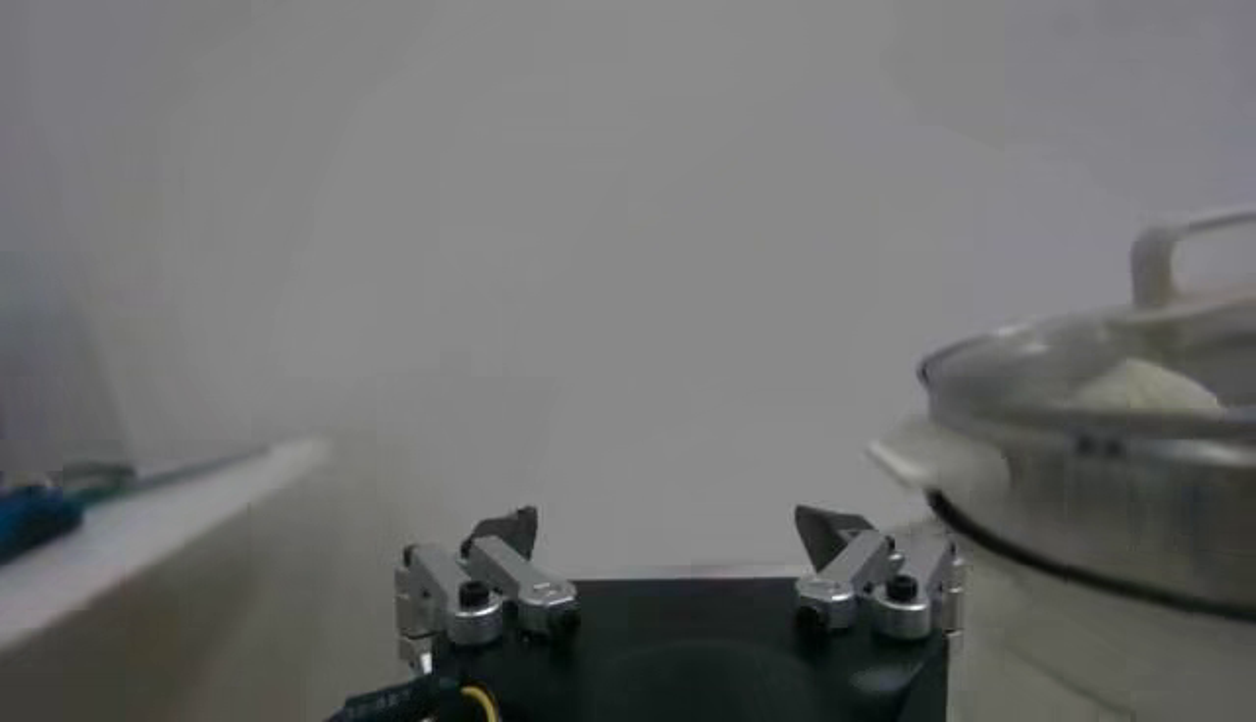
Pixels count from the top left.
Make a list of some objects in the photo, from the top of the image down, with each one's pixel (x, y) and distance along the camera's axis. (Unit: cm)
- steamer pot with lid: [1158, 507], 22.6 cm
- blue object: [30, 516], 34.6 cm

